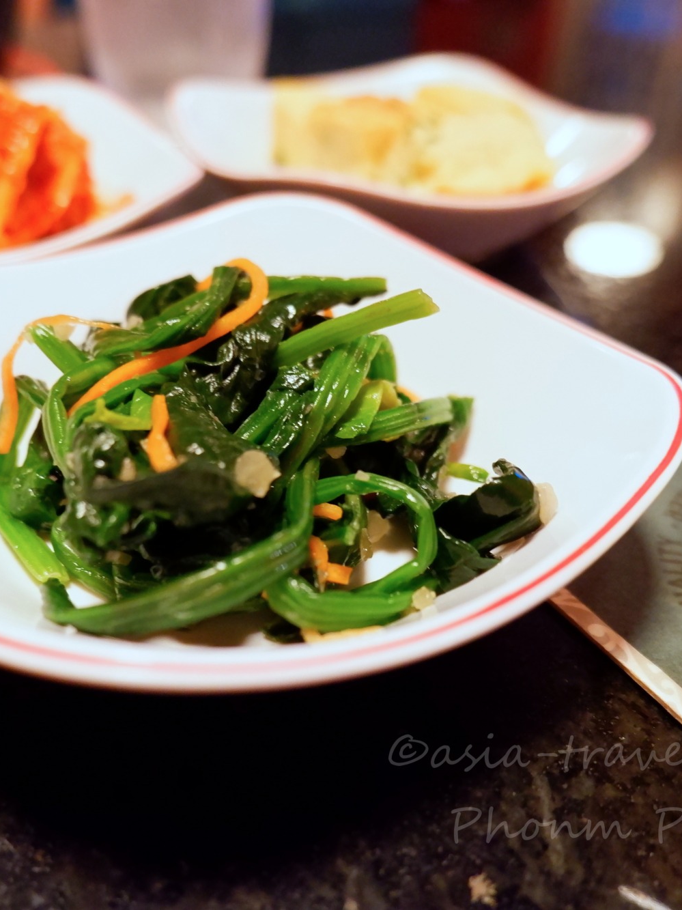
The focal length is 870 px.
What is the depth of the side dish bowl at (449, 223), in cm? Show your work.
Edge pixels: (178, 83), (575, 209)
Real span: about 12.7 cm
Span in the image = sqrt((575 - 178)^2 + (209 - 83)^2) = 417 px
Distance = focal length * real span / span in the image = 870 * 12.7 / 417 = 26.5 cm
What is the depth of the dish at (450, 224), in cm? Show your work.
Edge pixels: (184, 80), (578, 204)
Real span: about 12.6 cm
Span in the image = sqrt((578 - 184)^2 + (204 - 80)^2) = 413 px
Distance = focal length * real span / span in the image = 870 * 12.6 / 413 = 26.5 cm
